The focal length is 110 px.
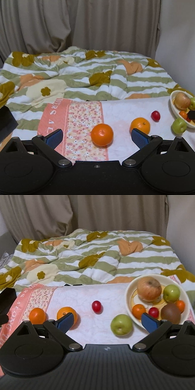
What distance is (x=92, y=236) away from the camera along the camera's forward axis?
1.070 meters

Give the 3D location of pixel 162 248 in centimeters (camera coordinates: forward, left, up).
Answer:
(77.3, -54.5, 36.9)

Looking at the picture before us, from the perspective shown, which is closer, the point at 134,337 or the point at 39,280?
the point at 134,337

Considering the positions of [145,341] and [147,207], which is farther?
[147,207]

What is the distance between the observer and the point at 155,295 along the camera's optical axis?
26.6 centimetres

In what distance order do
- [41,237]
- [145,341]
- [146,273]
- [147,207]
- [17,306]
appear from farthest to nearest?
[41,237] > [147,207] > [146,273] > [17,306] > [145,341]

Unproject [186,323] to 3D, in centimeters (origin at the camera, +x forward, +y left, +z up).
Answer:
(6.9, -7.3, -2.7)

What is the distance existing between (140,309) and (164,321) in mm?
191

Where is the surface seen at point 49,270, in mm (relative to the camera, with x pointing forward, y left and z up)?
(776, 364, 158)

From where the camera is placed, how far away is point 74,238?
1097mm

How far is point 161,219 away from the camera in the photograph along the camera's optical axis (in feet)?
3.136

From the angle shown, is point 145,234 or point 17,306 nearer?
point 17,306

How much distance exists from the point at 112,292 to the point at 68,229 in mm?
1194

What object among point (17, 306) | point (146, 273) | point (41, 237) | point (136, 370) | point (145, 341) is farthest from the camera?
point (41, 237)

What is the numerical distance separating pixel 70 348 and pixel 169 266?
80.4 cm

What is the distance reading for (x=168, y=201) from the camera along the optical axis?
704mm

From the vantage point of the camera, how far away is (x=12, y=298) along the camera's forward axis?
700 millimetres

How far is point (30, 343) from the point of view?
5.5 cm

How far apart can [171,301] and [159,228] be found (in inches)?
50.64

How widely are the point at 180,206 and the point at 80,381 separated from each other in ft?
4.032

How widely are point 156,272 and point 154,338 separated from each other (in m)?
0.593

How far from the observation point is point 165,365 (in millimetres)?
37

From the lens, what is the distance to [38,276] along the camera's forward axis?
757mm
